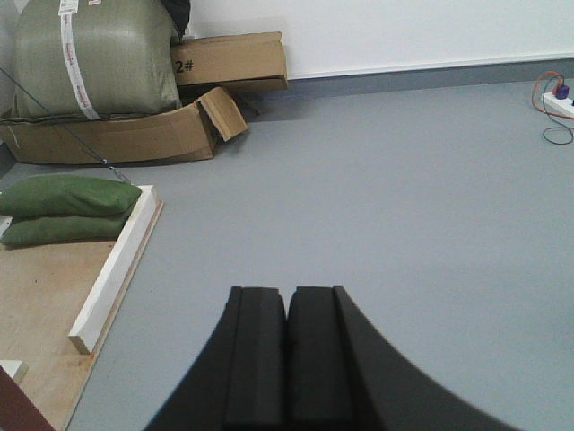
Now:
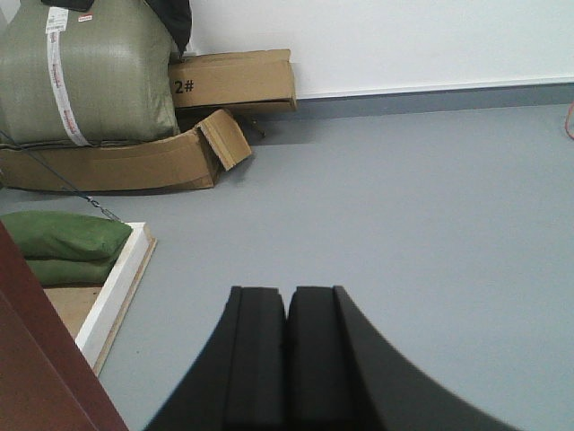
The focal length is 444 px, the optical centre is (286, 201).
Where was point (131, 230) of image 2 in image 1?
[141, 191]
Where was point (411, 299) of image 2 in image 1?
[389, 243]
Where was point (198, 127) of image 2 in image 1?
[198, 101]
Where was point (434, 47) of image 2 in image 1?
[413, 29]
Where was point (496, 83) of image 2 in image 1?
[470, 63]
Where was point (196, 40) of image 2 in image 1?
[194, 25]
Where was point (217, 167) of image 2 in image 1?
[216, 139]
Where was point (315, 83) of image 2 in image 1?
[304, 64]
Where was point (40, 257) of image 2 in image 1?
[61, 214]
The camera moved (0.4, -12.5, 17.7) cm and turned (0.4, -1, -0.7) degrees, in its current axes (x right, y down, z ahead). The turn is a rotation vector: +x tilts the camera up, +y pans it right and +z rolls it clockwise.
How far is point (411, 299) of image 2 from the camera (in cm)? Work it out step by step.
Match in image 1: (389, 243)
Lens distortion: small
Without the rotation = (389, 243) rotated by (-0.4, 1, 0.7) degrees = (397, 248)
Parallax in y = 248 - 299 = -51 px
Pixels from centre = 248 - 201 = 47 px
Depth = (focal length * move down - pixels from centre * move ahead) / parallax = (444 * (-12.5) - 47 * 17.7) / (-51) = (-5550 - 831.9) / (-51) = -6381.9 / (-51) = 125.1 cm
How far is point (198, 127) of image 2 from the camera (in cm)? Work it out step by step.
Match in image 1: (198, 101)
Lens distortion: small
Without the rotation = (198, 101) rotated by (-0.4, 1, 0.7) degrees = (207, 104)
Parallax in y = 104 - 127 = -23 px
Pixels from centre = 104 - 201 = -97 px
Depth = (focal length * move down - pixels from centre * move ahead) / parallax = (444 * (-12.5) - (-97) * 17.7) / (-23) = (-5550 - (-1716.9)) / (-23) = -3833.1 / (-23) = 166.7 cm
